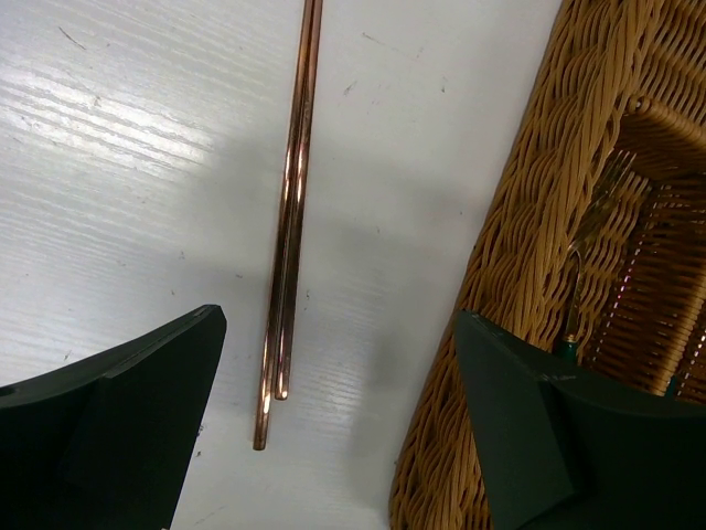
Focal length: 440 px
(1) How far does the wicker tray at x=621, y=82 sit from the gripper fingertips?
1) 15.3 cm 2) 7.1 cm
Solution: 1)
(2) gripper has to go left to reach the chopstick at x=285, y=264?
1) Yes 2) No
Solution: 1)
(3) How far ahead along the tool axis is the chopstick at x=285, y=264 from the TCP?
1) 5.4 cm 2) 2.8 cm
Solution: 1)
